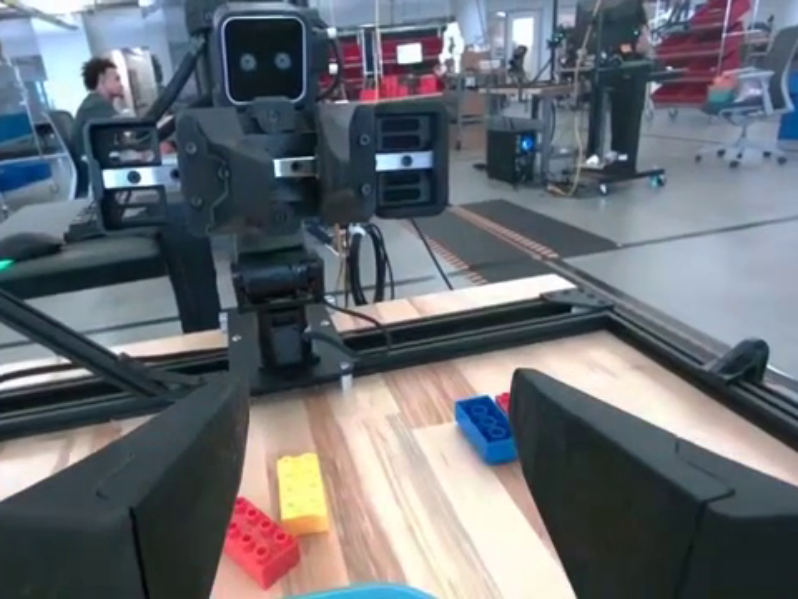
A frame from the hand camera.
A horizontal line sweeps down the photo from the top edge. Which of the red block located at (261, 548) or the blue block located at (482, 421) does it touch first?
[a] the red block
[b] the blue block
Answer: [b] the blue block
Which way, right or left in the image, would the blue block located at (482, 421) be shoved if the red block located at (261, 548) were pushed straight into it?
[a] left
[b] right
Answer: [b] right
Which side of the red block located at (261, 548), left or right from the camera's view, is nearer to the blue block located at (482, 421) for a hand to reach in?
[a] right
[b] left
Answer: [a] right
